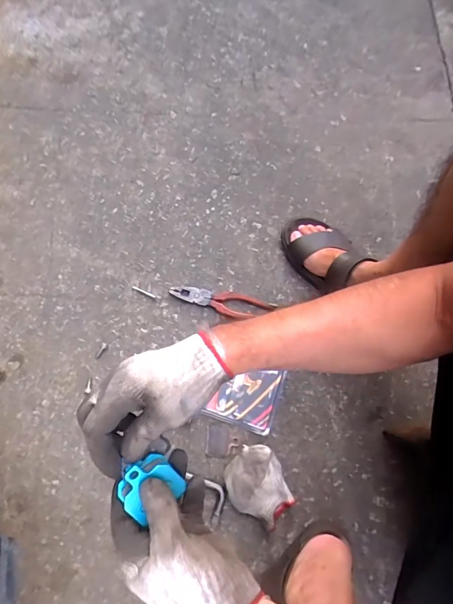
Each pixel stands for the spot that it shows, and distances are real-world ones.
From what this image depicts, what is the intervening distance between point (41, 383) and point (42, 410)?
0.153ft

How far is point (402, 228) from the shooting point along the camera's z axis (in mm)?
768

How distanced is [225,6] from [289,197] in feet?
1.818

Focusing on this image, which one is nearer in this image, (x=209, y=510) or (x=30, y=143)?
(x=209, y=510)

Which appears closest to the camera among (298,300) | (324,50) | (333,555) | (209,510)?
(333,555)

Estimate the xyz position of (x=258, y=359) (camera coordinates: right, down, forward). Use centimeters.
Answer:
(2.9, 5.2, 34.5)

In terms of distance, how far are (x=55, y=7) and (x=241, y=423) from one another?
41.73 inches

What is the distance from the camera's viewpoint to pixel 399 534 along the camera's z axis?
0.607 m

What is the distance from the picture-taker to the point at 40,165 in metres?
0.797

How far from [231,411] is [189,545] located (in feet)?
1.159

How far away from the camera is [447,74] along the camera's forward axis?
91.7 centimetres

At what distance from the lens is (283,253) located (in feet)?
2.434

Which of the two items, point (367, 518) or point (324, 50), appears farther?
point (324, 50)

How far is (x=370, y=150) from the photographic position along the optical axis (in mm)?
834

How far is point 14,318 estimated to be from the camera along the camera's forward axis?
2.294 feet

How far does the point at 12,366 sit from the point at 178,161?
1.700 ft

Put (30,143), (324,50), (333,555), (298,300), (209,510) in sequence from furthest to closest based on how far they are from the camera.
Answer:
(324,50)
(30,143)
(298,300)
(209,510)
(333,555)

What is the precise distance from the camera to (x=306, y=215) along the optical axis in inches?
30.01

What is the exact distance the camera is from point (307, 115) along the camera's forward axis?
0.863 meters

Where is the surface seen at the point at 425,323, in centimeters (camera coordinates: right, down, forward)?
(18.3, 2.0, 35.1)

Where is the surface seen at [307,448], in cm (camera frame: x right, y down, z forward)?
(13.6, 24.6, 64.0)

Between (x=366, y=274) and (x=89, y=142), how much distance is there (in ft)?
2.072

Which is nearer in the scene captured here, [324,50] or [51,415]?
[51,415]
